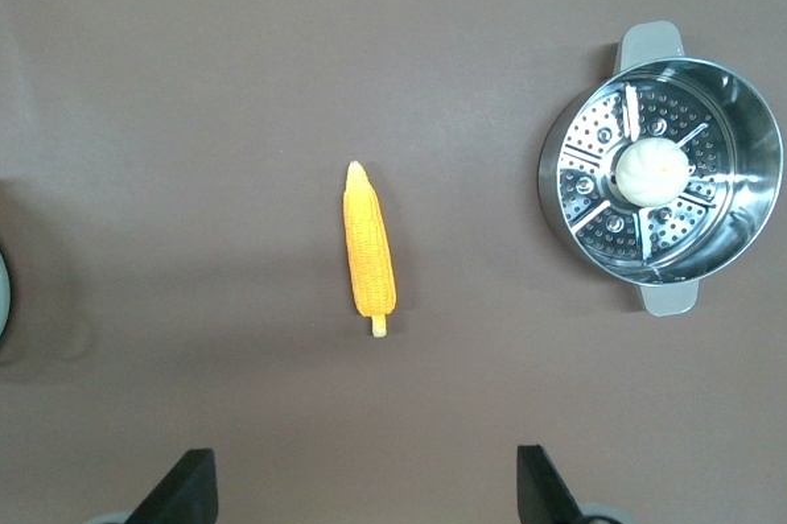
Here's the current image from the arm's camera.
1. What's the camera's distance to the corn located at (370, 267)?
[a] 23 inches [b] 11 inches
[a]
